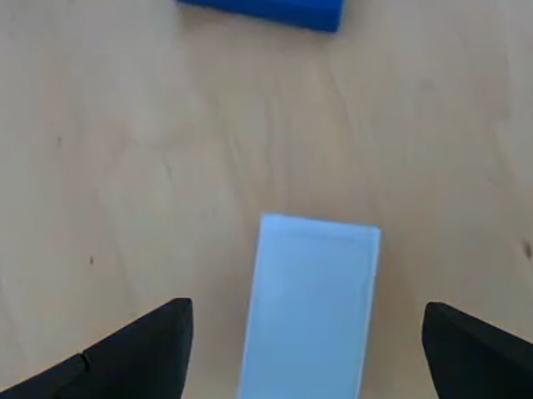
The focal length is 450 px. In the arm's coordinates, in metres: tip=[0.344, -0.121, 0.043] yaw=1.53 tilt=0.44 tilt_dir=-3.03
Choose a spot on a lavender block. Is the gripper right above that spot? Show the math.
Lavender block: pixel (310, 329)
Spot straight below the gripper: (304, 313)
Offset right in the picture: about 0.002 m
Offset up in the picture: about -0.005 m
Picture right, in the arm's axes = (cos(yaw), sin(yaw)) = (cos(1.53), sin(1.53)) = (0.041, 0.999)
Picture up, in the arm's axes = (-sin(yaw), cos(yaw)) = (-0.999, 0.041)
Move = offset right * picture right + offset up * picture up = 0.002 * (0.041, 0.999) + (-0.005) * (-0.999, 0.041) = (0.005, 0.002) m
Target = tip + move = (0.344, -0.121) + (0.005, 0.002) = (0.349, -0.119) m
Length of the move = sqrt(0.005^2 + 0.002^2) = 0.005 m
Lined up (within 0.02 m)? 0.005 < 0.02, so yes
